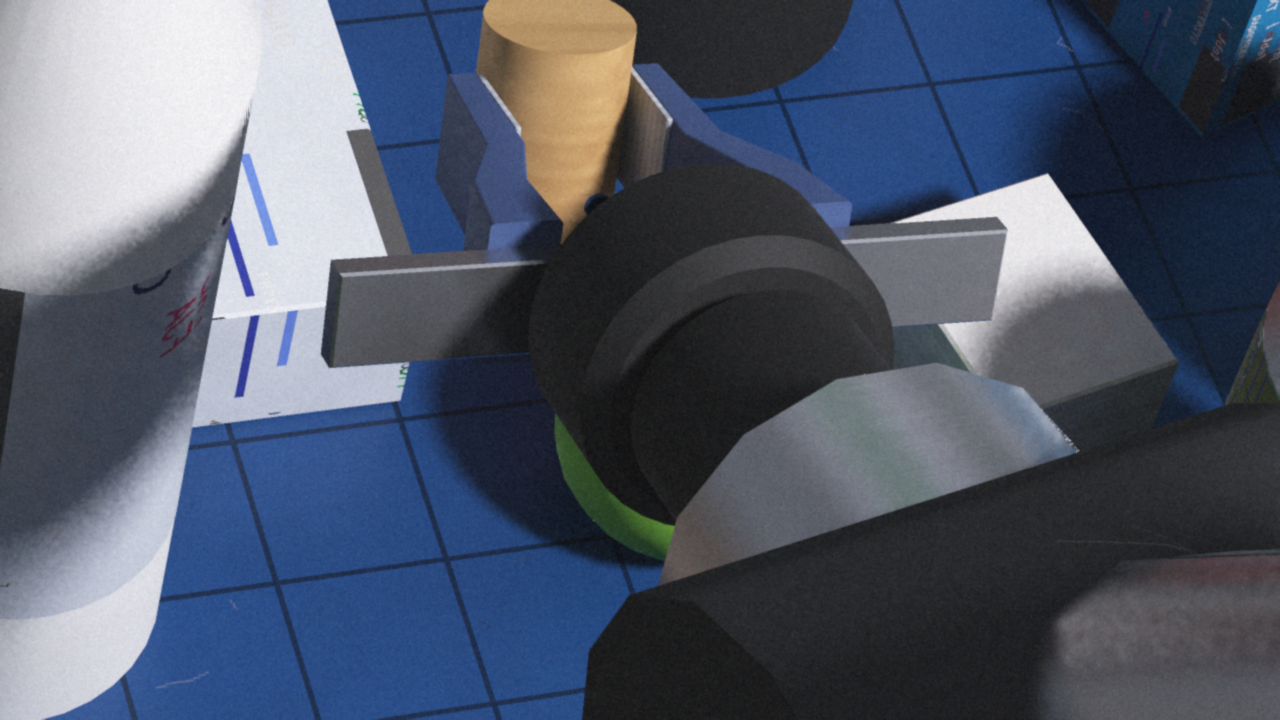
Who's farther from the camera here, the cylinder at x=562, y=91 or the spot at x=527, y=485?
the spot at x=527, y=485
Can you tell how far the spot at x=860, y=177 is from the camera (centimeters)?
127.9cm
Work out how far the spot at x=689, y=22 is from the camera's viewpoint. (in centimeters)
126.3cm
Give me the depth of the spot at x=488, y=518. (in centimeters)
119.6cm
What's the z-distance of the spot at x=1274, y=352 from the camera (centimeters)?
112.5cm
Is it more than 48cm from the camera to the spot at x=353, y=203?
yes
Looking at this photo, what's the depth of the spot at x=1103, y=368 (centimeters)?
121.6cm
